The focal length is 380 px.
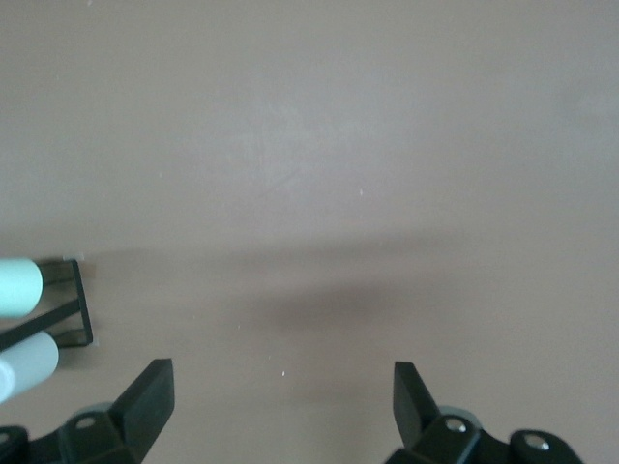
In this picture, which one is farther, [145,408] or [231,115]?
[231,115]

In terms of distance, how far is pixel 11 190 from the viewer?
1.749 ft

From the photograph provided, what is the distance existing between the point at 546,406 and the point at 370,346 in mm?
295

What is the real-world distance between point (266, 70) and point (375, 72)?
150 mm

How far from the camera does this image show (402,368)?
0.462ft

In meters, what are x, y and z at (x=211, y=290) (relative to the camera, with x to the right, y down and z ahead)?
(-0.149, 0.084, 0.553)

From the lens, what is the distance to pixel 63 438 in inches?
3.95

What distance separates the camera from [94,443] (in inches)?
3.86

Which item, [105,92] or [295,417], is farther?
[295,417]

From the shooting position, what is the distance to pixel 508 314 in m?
0.56

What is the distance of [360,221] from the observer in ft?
1.77

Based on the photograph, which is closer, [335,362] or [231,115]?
[231,115]

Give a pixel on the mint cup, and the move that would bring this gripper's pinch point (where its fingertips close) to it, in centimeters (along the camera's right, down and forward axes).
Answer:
(19, 287), offset (-33.9, 0.5, 28.0)

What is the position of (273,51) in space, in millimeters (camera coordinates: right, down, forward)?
(-53, -248, 508)

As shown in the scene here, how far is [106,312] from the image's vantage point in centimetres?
55.7

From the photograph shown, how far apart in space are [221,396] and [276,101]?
0.45 metres

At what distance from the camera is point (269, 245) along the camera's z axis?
544 millimetres

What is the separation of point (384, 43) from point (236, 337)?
0.47 meters
